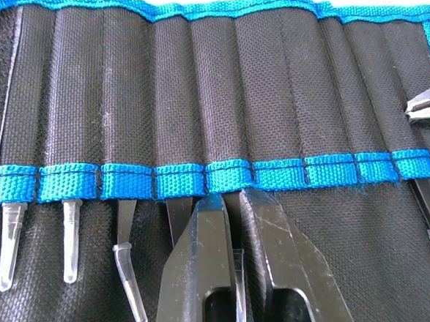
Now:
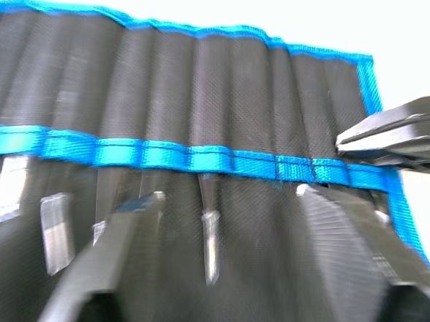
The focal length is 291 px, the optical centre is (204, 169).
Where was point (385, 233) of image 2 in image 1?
on the gripper
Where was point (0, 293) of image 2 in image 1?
out of view
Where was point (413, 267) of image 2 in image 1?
on the gripper
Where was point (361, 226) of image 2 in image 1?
on the gripper
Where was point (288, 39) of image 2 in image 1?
out of view
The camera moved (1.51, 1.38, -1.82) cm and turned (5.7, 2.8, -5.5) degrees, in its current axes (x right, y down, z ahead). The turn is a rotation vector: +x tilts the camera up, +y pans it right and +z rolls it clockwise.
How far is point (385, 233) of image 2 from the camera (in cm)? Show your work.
In image 1: it moves with the camera, so can't triangulate
Depth: about 7.0 cm
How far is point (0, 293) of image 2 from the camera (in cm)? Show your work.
In image 1: out of view, so can't triangulate
Depth: about 9.1 cm
